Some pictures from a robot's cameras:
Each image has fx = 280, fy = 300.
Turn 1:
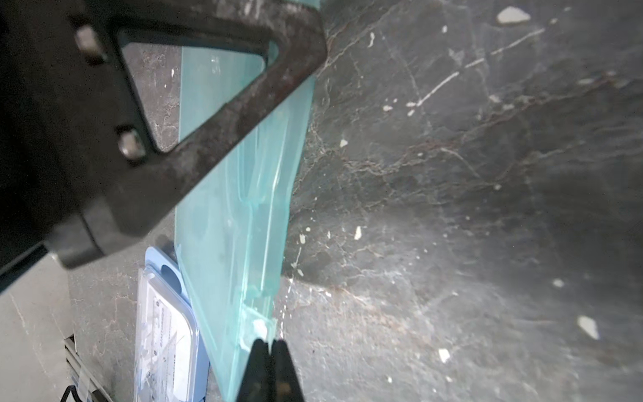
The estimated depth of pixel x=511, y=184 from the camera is 12.2 centimetres.
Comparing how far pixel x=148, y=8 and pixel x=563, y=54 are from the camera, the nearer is pixel x=148, y=8.
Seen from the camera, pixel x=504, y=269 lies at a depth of 12.6 centimetres.
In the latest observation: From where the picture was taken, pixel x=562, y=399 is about 12.3 centimetres away.
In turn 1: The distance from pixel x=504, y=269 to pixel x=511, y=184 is 3.1 centimetres.
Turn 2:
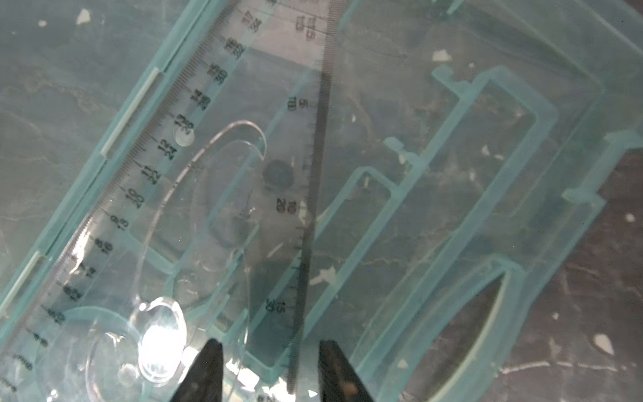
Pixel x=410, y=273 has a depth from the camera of 12.0 centimetres.
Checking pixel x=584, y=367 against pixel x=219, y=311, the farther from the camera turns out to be pixel x=584, y=367.
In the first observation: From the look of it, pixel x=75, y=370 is 53.3 centimetres from the camera.
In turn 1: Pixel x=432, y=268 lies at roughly 14.0 centimetres from the camera.
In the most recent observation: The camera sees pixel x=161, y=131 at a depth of 10.0 centimetres.
